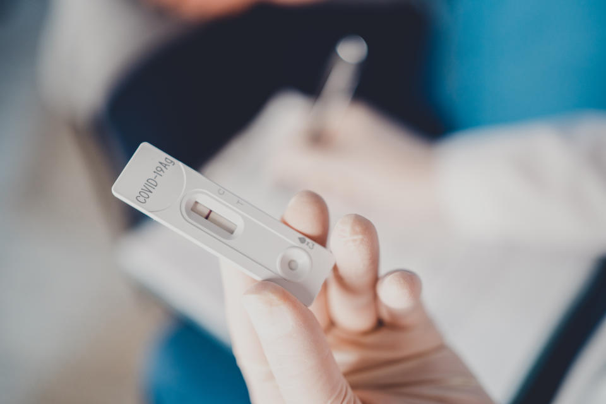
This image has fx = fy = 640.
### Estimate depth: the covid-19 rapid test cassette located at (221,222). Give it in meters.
That's 0.19 m.

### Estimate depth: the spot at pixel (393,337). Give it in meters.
That's 0.22 m.

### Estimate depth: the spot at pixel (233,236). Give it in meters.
That's 0.19 m.

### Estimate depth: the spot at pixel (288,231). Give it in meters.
That's 0.19 m.

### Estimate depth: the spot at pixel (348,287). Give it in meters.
That's 0.20 m.

